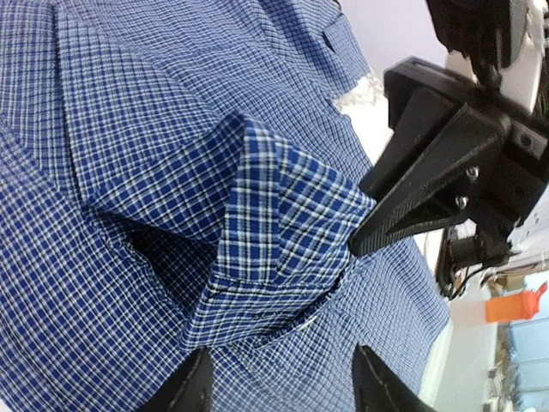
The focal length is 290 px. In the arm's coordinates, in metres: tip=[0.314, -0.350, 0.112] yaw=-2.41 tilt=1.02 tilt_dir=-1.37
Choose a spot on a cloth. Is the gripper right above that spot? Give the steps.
Cloth: pixel (184, 165)
Going straight down, the gripper lands at: (187, 345)
Offset right in the picture ≈ -0.035 m
Offset up in the picture ≈ 0.077 m
Picture right, in the arm's axes = (cos(yaw), sin(yaw)) = (cos(-2.41), sin(-2.41)) = (-0.744, -0.668)
Picture up, in the arm's axes = (-sin(yaw), cos(yaw)) = (0.668, -0.744)
Move = offset right * picture right + offset up * picture up = -0.035 * (-0.744, -0.668) + 0.077 * (0.668, -0.744) = (0.077, -0.034) m
Goal = tip + move = (0.314, -0.350) + (0.077, -0.034) = (0.391, -0.384) m
Distance to move = sqrt(0.077^2 + (-0.034)^2) = 0.084 m
Lined up (within 0.02 m)? 0.084 >= 0.02, so no
